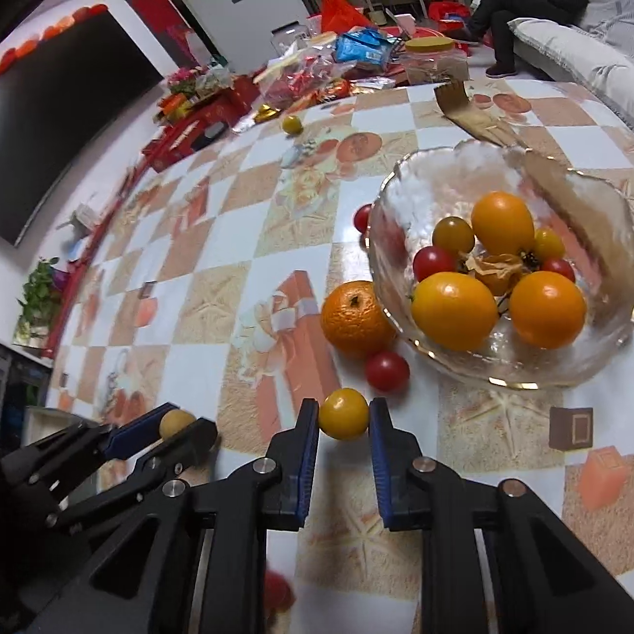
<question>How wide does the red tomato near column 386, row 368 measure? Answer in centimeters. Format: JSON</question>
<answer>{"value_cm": 1.9}</answer>
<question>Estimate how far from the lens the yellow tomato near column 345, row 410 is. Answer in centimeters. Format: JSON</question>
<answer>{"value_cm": 11.4}</answer>
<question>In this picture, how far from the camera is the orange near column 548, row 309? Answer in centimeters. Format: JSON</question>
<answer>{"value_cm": 9.8}</answer>
